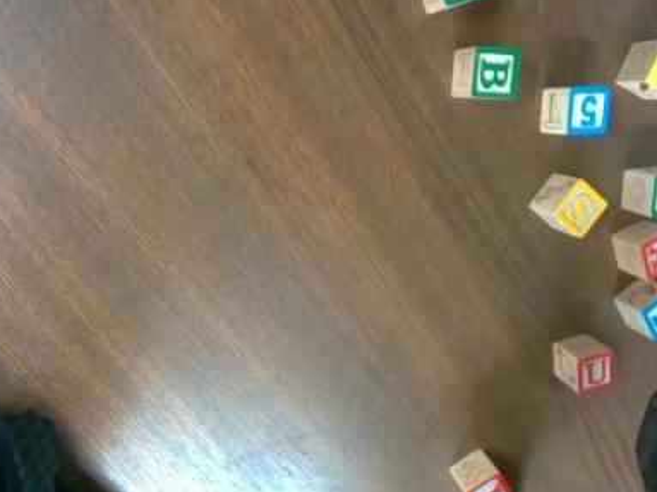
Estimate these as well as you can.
Hey, quick question: would the block at pixel (x=566, y=204) be narrow enough for the gripper if the fingers open to 2 cm?
1) Yes
2) No
-> 2)
Which lateral direction should the block at pixel (x=566, y=204) be displaced in so that it is horizontally centred in the frame, the camera remaining stationary?
1) left
2) right
-> 1)
